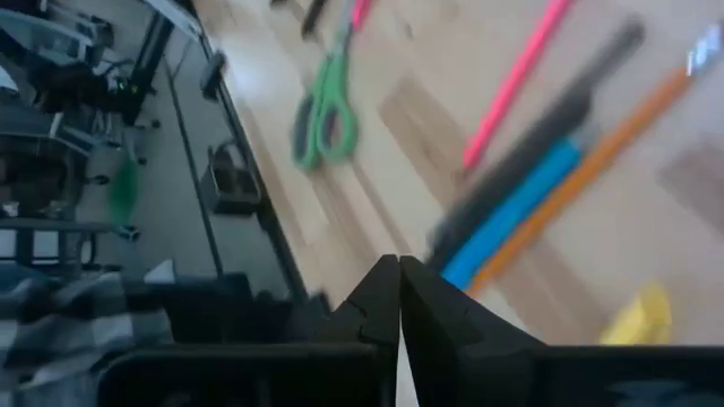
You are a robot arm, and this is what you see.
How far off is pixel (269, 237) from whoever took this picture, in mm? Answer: 357 mm
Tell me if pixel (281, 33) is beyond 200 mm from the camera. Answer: yes
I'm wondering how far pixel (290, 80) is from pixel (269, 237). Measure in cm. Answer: 15.6 cm
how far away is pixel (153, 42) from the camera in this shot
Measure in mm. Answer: 627 mm
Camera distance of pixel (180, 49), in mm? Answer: 579 mm
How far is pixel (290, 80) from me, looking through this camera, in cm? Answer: 36.3 cm
